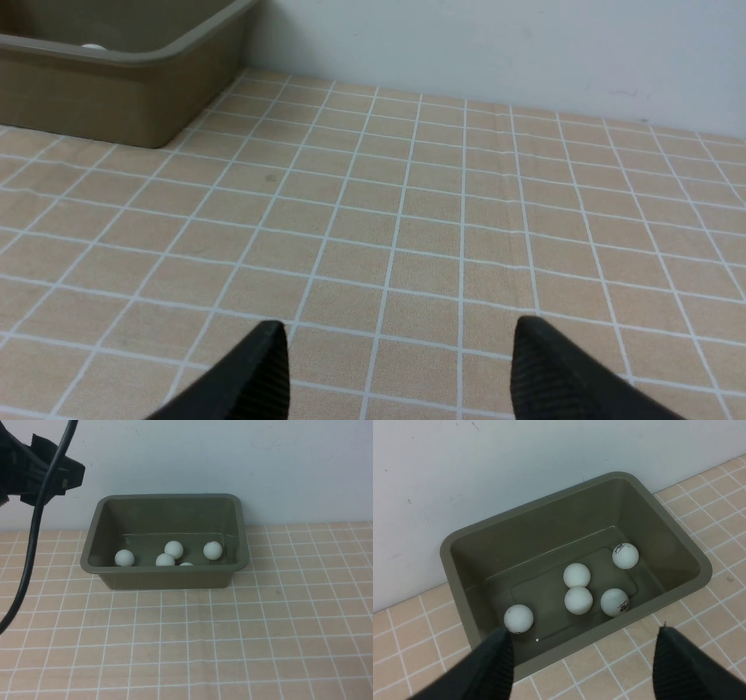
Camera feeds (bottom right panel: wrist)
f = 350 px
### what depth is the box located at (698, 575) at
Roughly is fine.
Its depth is about 44 centimetres.

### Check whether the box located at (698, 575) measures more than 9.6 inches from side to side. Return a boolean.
True

